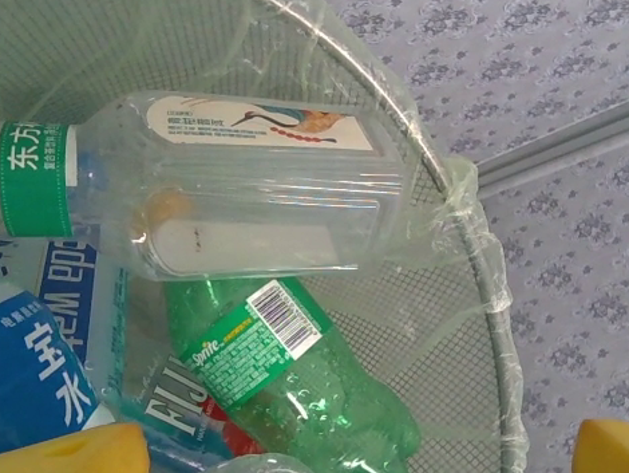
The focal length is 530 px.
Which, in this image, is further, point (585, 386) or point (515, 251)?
point (515, 251)

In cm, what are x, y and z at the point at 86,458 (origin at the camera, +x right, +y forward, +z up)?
(-3.3, 7.7, -3.2)

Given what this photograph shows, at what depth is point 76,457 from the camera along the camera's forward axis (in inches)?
3.04

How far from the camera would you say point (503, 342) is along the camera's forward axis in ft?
0.749

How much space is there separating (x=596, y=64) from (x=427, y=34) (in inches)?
8.63

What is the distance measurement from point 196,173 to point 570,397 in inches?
26.38

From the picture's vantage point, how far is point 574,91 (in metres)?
0.666

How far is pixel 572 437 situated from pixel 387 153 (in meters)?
0.634

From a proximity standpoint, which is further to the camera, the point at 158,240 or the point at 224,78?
the point at 224,78

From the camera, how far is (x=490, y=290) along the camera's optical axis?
0.229 m

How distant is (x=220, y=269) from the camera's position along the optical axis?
200mm

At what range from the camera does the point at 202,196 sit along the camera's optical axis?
184 mm

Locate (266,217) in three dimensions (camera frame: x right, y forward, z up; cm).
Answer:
(-1.7, 19.5, 0.7)

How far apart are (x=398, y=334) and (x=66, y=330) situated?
159 millimetres

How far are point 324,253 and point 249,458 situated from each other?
8.2 cm

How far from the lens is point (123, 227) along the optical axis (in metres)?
0.176

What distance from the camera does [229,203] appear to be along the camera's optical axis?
0.621 feet

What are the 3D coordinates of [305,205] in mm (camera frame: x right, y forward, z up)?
(-3, 194, 11)

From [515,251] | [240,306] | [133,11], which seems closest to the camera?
[133,11]

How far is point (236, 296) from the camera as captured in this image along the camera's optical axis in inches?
8.31

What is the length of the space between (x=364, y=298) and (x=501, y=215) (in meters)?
0.611

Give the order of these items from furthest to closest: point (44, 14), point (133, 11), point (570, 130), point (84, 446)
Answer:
1. point (570, 130)
2. point (133, 11)
3. point (44, 14)
4. point (84, 446)

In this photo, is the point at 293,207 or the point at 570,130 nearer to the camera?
the point at 293,207
